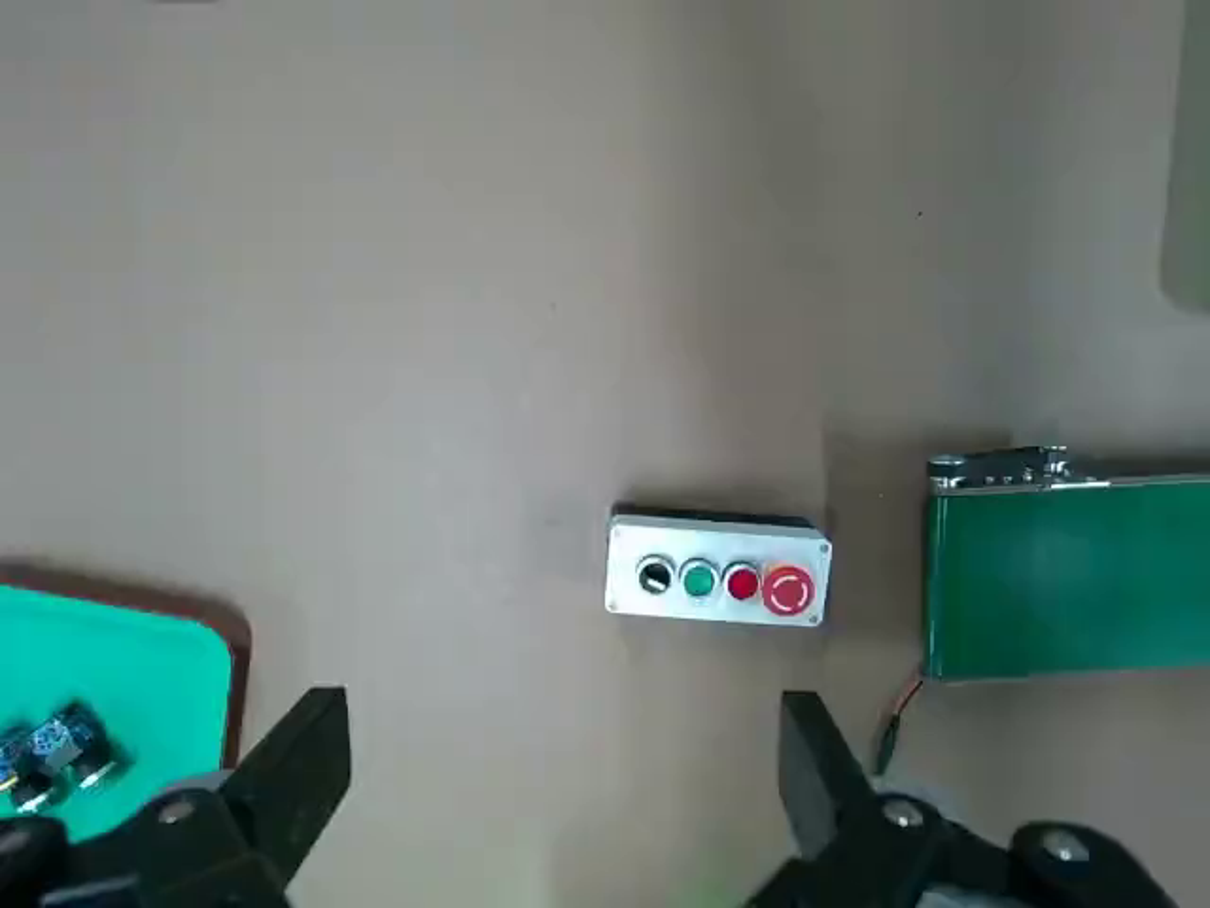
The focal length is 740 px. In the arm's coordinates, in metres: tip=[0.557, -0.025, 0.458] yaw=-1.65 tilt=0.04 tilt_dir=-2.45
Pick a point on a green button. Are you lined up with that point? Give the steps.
Green button: at (700, 577)
Spot straight below the gripper: (591, 438)
Gap right in the picture ≈ 0.082 m
Gap up in the picture ≈ -0.097 m
Picture right, in the arm's axes = (cos(yaw), sin(yaw)) = (cos(-1.65), sin(-1.65)) = (-0.079, -0.997)
Picture up, in the arm's axes = (-sin(yaw), cos(yaw)) = (0.997, -0.079)
Move = gap right × picture right + gap up × picture up = 0.082 × (-0.079, -0.997) + (-0.097) × (0.997, -0.079) = (-0.103, -0.074) m
Goal = tip + move = (0.557, -0.025) + (-0.103, -0.074) = (0.454, -0.099) m
Distance to move = √((-0.103)² + (-0.074)²) = 0.127 m
Lined up (within 0.02 m)? 0.127 ≥ 0.02, so no
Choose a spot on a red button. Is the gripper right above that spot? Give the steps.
Red button: at (787, 585)
Spot straight below the gripper: (591, 438)
Gap right in the picture ≈ 0.145 m
Gap up in the picture ≈ -0.101 m
Picture right, in the arm's axes = (cos(yaw), sin(yaw)) = (cos(-1.65), sin(-1.65)) = (-0.079, -0.997)
Picture up, in the arm's axes = (-sin(yaw), cos(yaw)) = (0.997, -0.079)
Move = gap right × picture right + gap up × picture up = 0.145 × (-0.079, -0.997) + (-0.101) × (0.997, -0.079) = (-0.112, -0.137) m
Goal = tip + move = (0.557, -0.025) + (-0.112, -0.137) = (0.445, -0.162) m
Distance to move = √((-0.112)² + (-0.137)²) = 0.177 m
Lined up (within 0.02 m)? 0.177 ≥ 0.02, so no
